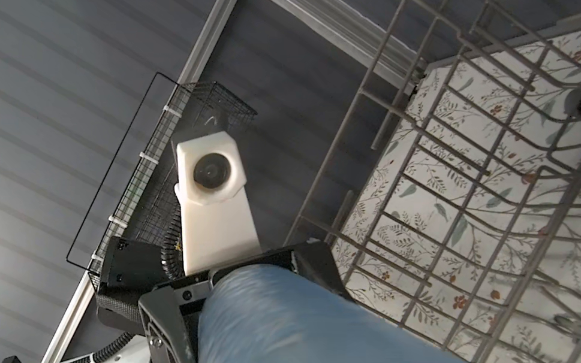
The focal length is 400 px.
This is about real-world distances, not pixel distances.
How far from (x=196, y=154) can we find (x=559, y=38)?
564mm

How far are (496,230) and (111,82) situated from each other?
1.955 feet

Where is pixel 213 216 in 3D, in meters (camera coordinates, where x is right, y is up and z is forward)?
(-0.045, -0.019, 0.228)

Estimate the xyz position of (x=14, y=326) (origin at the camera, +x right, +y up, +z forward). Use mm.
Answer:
(-509, -250, 628)

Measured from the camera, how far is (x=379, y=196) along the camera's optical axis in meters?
0.753

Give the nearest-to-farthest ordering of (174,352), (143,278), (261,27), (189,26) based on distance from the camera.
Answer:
1. (174,352)
2. (143,278)
3. (189,26)
4. (261,27)

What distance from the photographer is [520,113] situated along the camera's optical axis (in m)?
0.607

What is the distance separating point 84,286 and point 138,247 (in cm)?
47.8

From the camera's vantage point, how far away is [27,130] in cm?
62.4

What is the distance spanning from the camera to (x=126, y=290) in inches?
10.90

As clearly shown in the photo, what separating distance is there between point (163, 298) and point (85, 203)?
0.554 m

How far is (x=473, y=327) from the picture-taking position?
1.563ft

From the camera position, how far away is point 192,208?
22.3cm

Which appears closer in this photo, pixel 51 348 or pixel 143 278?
pixel 143 278

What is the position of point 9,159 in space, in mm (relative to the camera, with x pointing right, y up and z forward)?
(-487, 42, 614)

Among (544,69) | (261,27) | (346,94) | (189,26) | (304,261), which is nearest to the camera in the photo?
(304,261)

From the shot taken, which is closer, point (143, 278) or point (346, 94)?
point (143, 278)

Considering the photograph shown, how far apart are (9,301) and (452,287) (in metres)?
0.704

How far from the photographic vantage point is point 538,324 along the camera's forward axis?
445 millimetres

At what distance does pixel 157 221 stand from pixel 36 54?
0.342 m

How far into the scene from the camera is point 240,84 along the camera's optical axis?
772mm

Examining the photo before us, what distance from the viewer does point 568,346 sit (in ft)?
1.370

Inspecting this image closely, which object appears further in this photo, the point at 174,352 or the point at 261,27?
the point at 261,27
